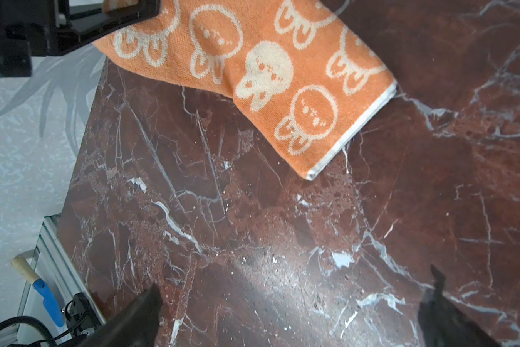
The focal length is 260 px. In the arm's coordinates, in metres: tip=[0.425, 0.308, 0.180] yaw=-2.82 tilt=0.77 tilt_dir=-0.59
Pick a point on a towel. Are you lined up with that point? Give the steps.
Towel: at (242, 36)
Where the gripper would land if lowered vertically: (376, 228)
Offset right in the picture ≈ -0.080 m
Offset up in the picture ≈ 0.150 m
Picture right, in the arm's axes = (cos(yaw), sin(yaw)) = (cos(-2.82), sin(-2.82)) = (-0.949, -0.316)
Picture up, in the arm's axes = (-sin(yaw), cos(yaw)) = (0.316, -0.949)
Move = offset right * picture right + offset up * picture up = -0.080 * (-0.949, -0.316) + 0.150 * (0.316, -0.949) = (0.123, -0.117) m
Target = tip + move = (0.425, 0.308) + (0.123, -0.117) = (0.548, 0.191) m
Length of the move = sqrt(0.123^2 + (-0.117)^2) = 0.170 m
Lined up (within 0.02 m)? 0.170 >= 0.02, so no
